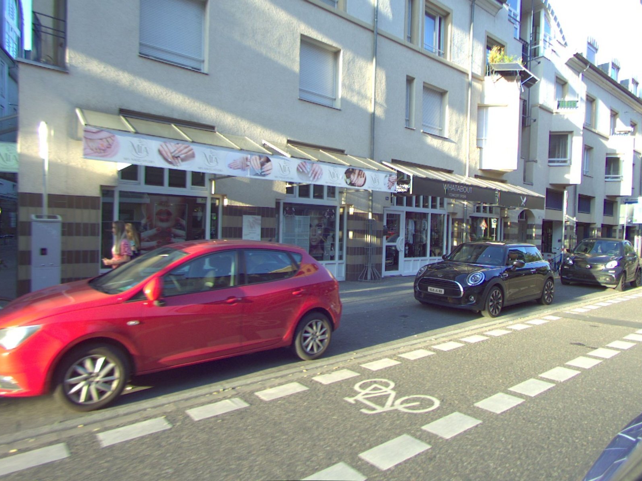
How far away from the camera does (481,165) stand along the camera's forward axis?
15.9 metres

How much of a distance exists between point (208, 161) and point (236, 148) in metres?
1.92

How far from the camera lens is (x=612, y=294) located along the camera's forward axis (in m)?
11.1

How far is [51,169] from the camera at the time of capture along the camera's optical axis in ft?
23.4

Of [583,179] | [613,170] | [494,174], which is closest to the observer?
[494,174]

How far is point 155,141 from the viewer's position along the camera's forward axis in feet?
23.1

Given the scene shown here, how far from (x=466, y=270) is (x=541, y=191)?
13926 mm

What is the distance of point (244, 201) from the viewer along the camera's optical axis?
9595 millimetres

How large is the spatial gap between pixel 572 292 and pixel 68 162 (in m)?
12.4

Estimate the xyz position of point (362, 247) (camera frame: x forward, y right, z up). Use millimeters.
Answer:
(12007, 1233, -206)

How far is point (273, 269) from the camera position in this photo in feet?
17.3

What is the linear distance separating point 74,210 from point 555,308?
32.9 ft

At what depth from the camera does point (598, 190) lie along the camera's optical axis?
23706mm

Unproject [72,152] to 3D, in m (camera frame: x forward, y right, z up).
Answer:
(7.26, -4.62, 1.58)

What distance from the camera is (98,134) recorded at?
6.46m

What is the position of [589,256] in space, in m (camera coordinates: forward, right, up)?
(12.69, 8.39, -0.49)

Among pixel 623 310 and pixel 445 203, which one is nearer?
pixel 623 310

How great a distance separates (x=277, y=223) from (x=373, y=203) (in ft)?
11.0

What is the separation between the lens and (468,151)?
49.9 feet

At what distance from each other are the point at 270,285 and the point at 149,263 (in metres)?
1.36

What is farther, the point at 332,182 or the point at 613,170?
the point at 613,170

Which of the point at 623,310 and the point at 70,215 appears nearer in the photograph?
the point at 70,215

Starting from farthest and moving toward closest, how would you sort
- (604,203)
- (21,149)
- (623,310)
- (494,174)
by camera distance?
(604,203) → (494,174) → (623,310) → (21,149)
